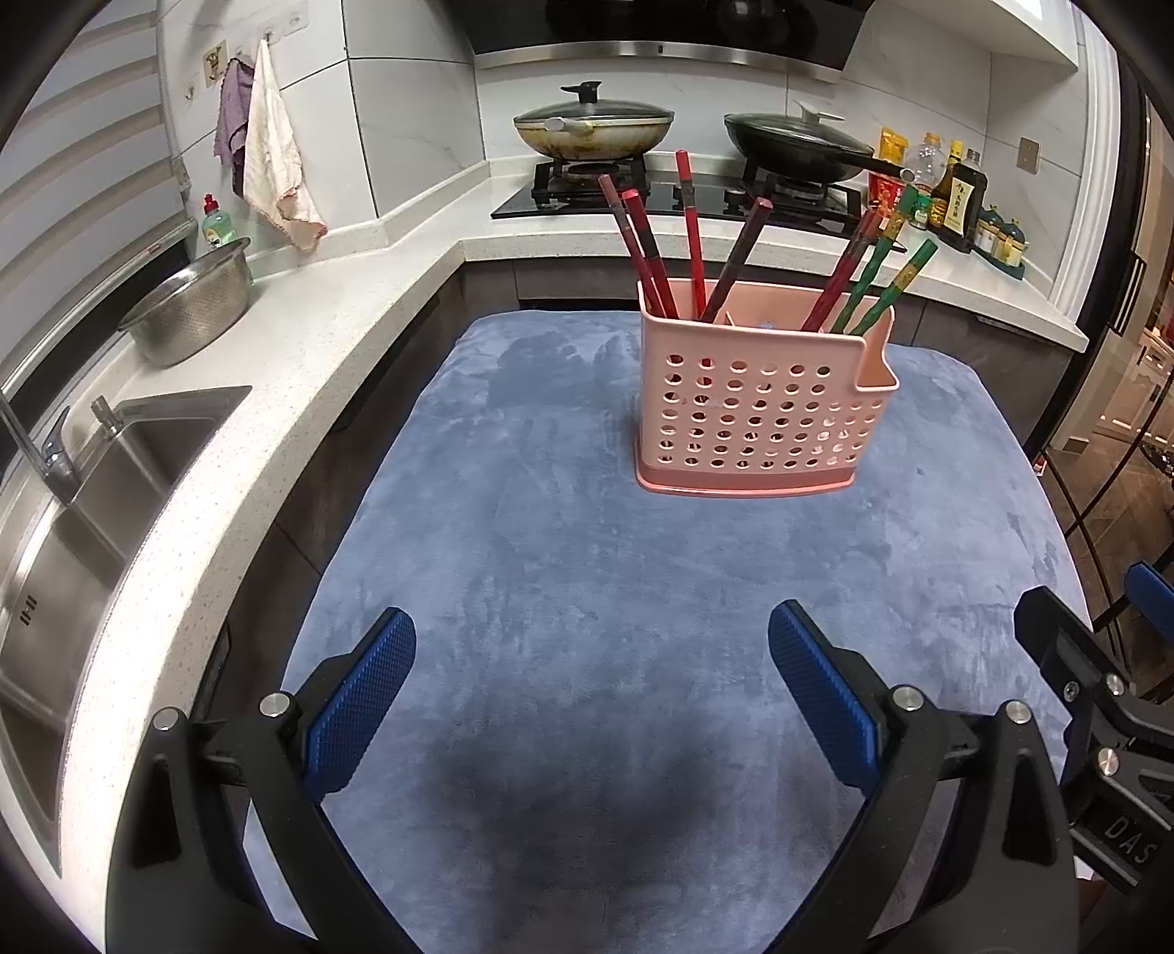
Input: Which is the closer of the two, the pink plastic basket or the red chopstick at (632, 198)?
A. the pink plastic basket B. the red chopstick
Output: B.
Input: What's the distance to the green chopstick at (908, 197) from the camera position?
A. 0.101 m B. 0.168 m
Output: B.
